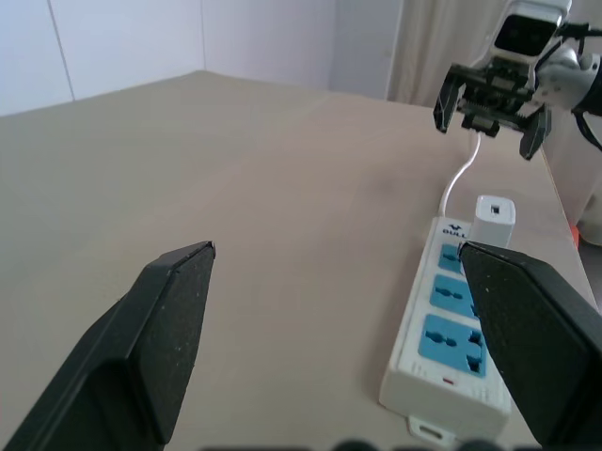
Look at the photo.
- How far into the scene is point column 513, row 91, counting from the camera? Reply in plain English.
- I'd say 13.1 in.
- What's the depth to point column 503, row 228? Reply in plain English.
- Around 9.1 in.
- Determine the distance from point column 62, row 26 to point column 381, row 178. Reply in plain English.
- Close to 22.2 in.
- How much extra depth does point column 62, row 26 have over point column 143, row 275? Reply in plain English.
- Point column 62, row 26 is 20.0 in farther back.
